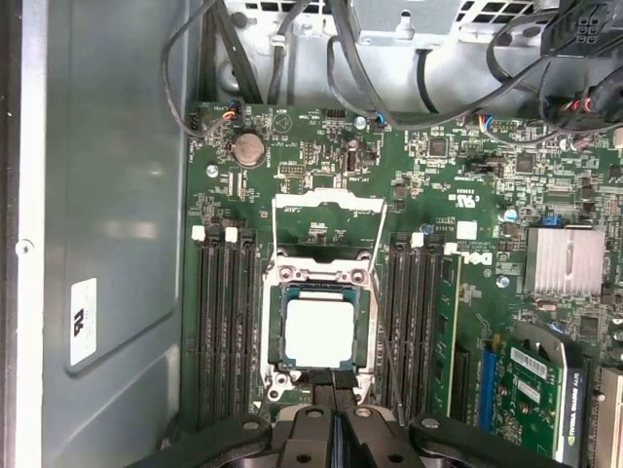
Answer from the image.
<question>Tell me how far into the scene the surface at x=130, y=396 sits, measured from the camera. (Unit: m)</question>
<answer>0.20m.</answer>
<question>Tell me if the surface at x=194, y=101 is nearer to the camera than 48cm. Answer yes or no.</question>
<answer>Yes.</answer>
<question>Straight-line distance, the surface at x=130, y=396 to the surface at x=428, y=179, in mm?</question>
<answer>219mm.</answer>
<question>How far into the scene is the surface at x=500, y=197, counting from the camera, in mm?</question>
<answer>257mm.</answer>
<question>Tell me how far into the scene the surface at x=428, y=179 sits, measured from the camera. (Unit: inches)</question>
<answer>10in.</answer>
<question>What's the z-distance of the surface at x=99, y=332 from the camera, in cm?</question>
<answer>16cm.</answer>
